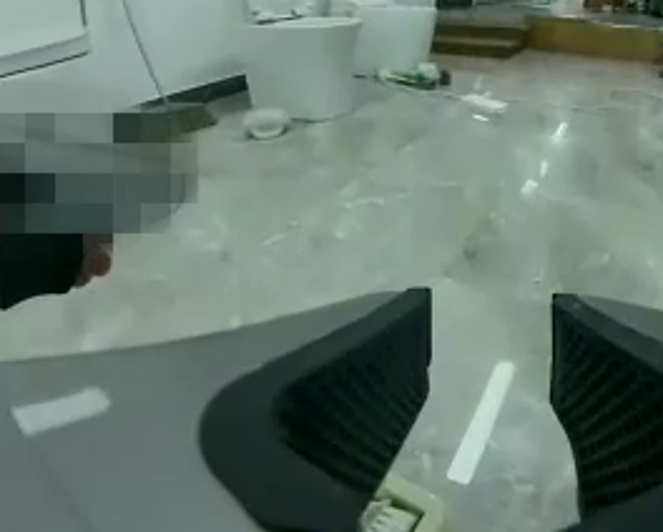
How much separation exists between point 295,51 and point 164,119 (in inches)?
24.52

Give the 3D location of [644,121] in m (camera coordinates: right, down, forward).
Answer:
(1.157, -0.473, 1.024)

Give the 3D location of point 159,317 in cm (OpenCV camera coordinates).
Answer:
(-30.6, 10.1, 74.1)

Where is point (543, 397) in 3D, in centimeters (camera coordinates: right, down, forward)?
(25.7, 19.2, 46.8)

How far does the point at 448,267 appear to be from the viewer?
704 millimetres

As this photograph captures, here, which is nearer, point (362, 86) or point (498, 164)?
point (498, 164)

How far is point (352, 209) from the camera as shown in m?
0.927

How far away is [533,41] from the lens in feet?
7.815

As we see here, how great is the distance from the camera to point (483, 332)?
575 millimetres

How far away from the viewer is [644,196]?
2.318ft

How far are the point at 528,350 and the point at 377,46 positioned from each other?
1881 millimetres

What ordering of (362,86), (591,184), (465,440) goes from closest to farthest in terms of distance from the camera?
(465,440), (591,184), (362,86)

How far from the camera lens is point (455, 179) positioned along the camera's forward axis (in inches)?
37.57

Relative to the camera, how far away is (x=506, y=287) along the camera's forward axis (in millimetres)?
629

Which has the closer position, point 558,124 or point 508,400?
point 508,400

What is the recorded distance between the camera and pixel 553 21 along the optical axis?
7.131 feet

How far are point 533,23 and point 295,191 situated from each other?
269.8 cm

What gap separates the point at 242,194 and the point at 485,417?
0.823m

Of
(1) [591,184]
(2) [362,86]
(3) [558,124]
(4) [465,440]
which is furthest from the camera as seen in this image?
(2) [362,86]

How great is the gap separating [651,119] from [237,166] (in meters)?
1.544

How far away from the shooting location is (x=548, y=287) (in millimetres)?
602

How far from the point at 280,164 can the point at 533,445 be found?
1007 millimetres
